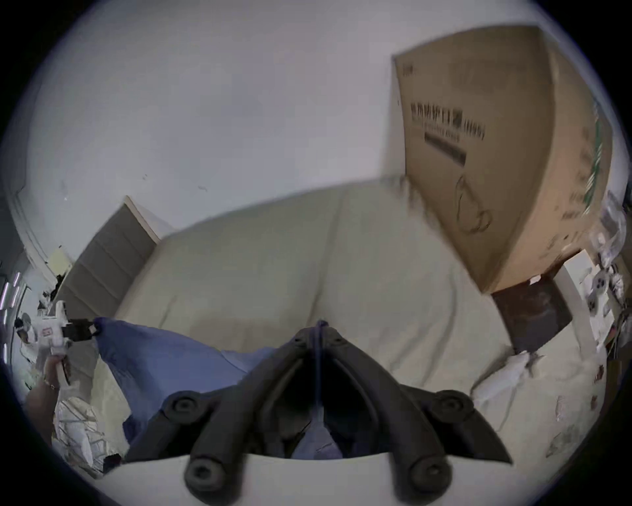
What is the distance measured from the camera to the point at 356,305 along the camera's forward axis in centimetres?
36.5

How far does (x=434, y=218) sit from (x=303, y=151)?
53.6cm

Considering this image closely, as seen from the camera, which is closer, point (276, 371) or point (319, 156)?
point (276, 371)

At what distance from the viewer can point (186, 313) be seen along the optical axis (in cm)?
45.7

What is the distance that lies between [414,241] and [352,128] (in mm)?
482

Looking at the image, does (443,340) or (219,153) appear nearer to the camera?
(443,340)

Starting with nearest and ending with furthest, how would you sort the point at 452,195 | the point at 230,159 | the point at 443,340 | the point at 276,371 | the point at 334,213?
the point at 276,371
the point at 443,340
the point at 452,195
the point at 334,213
the point at 230,159

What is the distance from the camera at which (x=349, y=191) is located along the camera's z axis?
0.688 meters

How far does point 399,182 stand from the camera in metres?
0.663

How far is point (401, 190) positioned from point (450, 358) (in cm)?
57.4

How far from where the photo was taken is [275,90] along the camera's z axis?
1.604 feet

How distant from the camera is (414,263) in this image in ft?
1.300

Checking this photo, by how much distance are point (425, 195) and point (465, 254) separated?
0.880 ft

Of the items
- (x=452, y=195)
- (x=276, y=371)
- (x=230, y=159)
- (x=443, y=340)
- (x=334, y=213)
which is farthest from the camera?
(x=230, y=159)

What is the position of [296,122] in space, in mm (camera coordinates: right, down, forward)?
(-72, -485, 584)

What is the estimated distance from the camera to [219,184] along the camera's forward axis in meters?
0.762

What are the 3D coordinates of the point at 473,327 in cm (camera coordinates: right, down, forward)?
(30.2, 14.2, 25.6)

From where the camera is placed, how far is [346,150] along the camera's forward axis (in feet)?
2.171

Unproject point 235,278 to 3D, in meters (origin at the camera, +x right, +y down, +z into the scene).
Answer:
(-0.233, 0.073, 0.508)

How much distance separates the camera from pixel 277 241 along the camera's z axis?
57.4 cm

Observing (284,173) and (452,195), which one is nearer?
(452,195)

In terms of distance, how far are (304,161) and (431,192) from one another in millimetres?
489

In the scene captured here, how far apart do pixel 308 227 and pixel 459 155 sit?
0.466m
